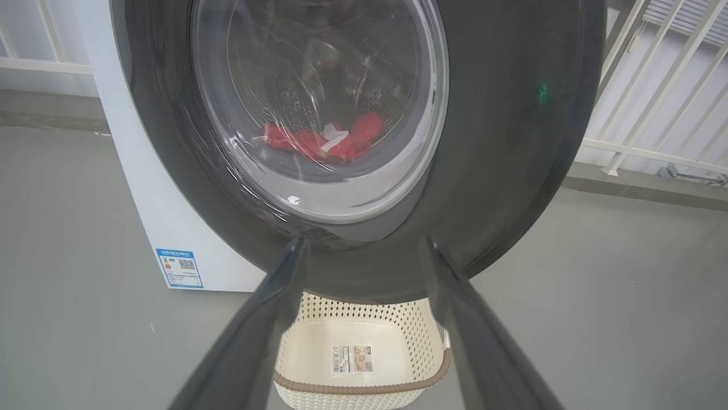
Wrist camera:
Find the distance between point column 191, row 61 and the camera. Report lengths in mm. Roughly is fine. Just the number. 347
What is the Euclidean distance between point column 639, row 121 and point column 617, row 254 (mm)? Roughly is fine. Just the number. 805
What's the z-distance of point column 179, row 62 from the camera (mm)? Roughly is fine. Just the number. 336
Which has the larger depth value, point column 63, row 333 or point column 547, row 283? point column 547, row 283
Work out how far point column 179, row 62 is from point column 191, row 61. Report lengths in mm. Roughly is fine. Just the number. 16
